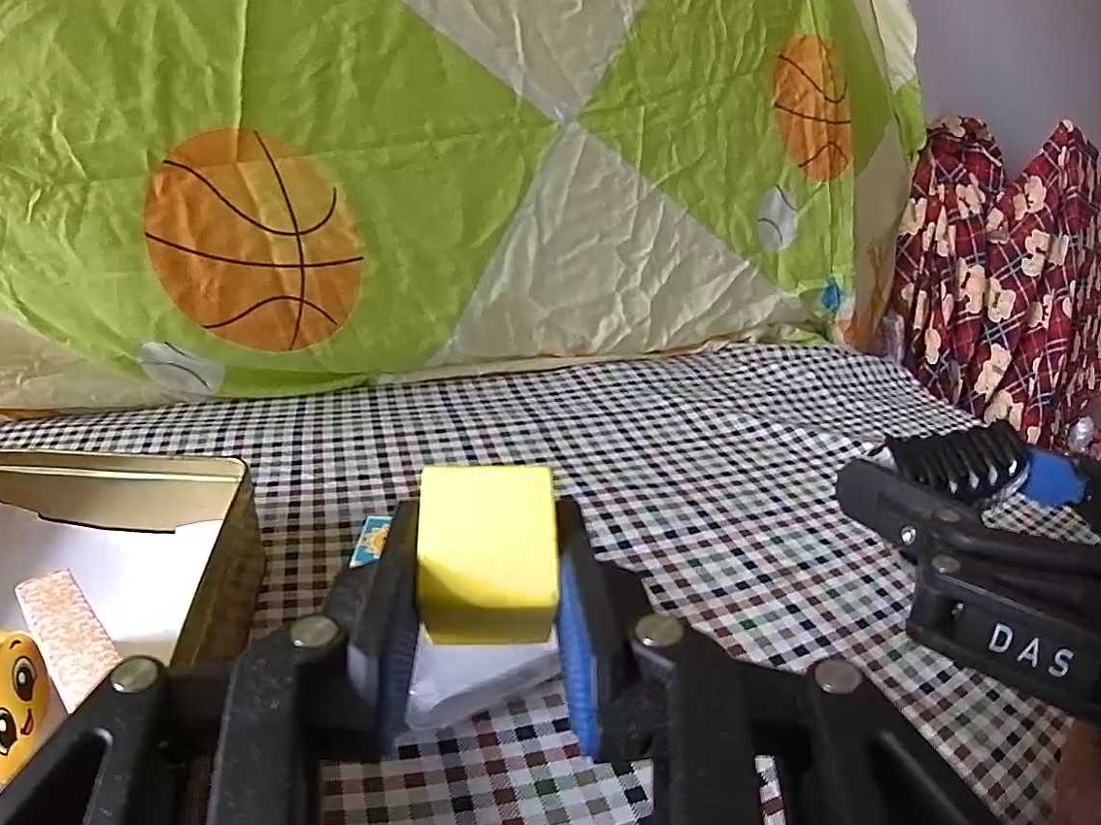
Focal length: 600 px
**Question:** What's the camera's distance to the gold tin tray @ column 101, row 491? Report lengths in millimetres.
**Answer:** 258 millimetres.

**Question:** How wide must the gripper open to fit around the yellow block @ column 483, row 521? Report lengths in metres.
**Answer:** 0.024 metres.

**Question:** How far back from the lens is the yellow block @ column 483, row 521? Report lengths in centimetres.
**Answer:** 10.4 centimetres.

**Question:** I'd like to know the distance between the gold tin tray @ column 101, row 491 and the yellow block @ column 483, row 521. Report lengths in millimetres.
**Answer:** 255 millimetres.

